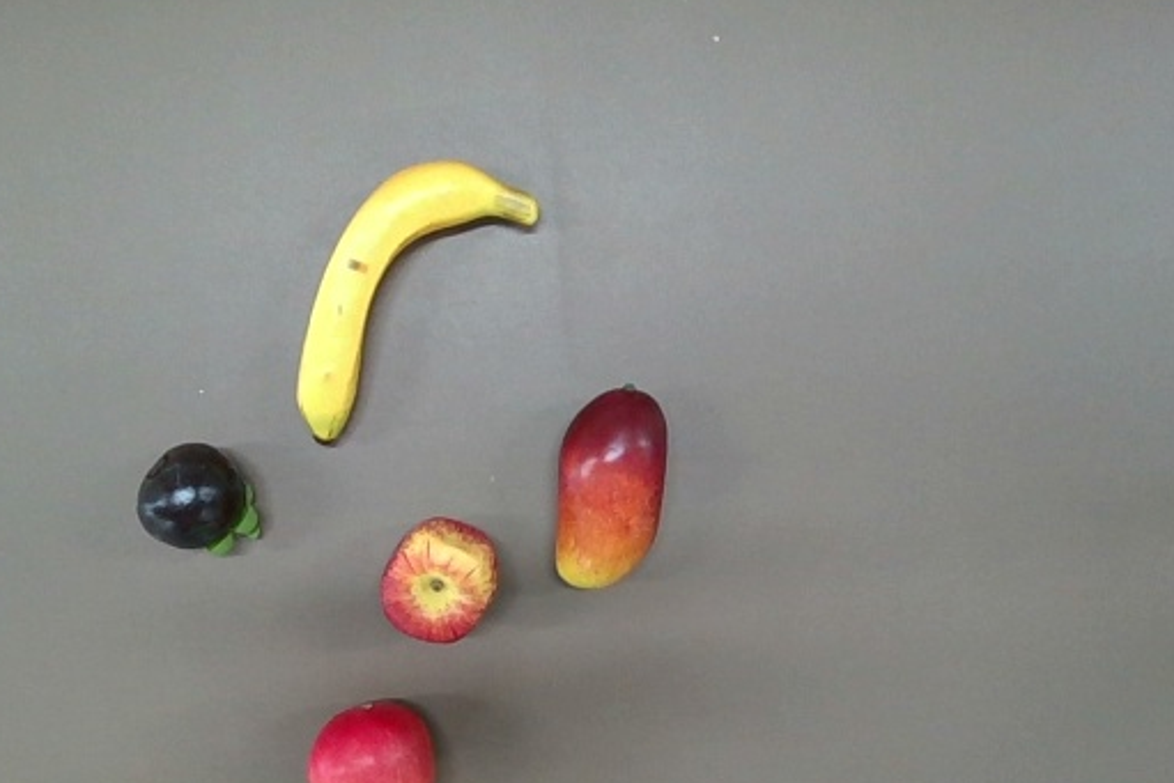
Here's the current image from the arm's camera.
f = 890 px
Not the length, the width: how wide is the small dark purple fruit at pixel column 194, row 497?
=> 5.8 cm
Measure the apple at pixel column 439, row 582 to the yellow banana at pixel column 368, row 278, straight line.
=> 17.9 cm
